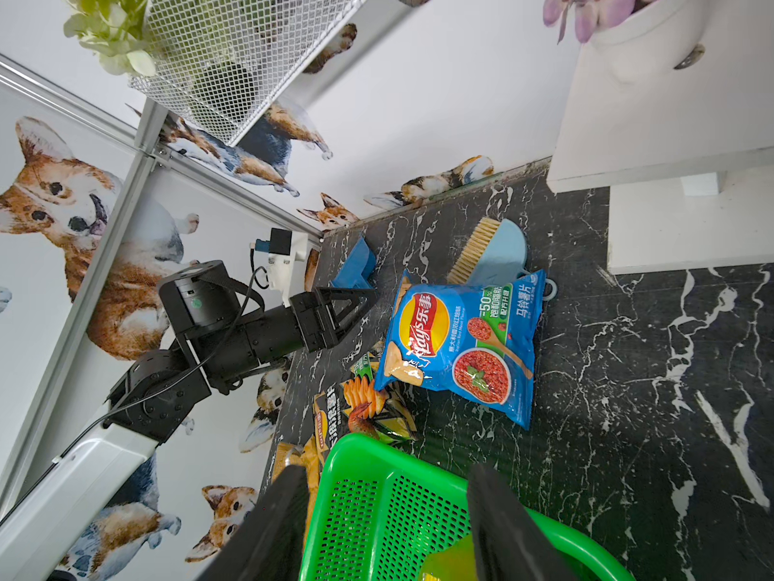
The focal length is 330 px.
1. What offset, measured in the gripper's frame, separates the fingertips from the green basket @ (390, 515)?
right 0.1 centimeters; down 38.8 centimeters; forward 22.5 centimeters
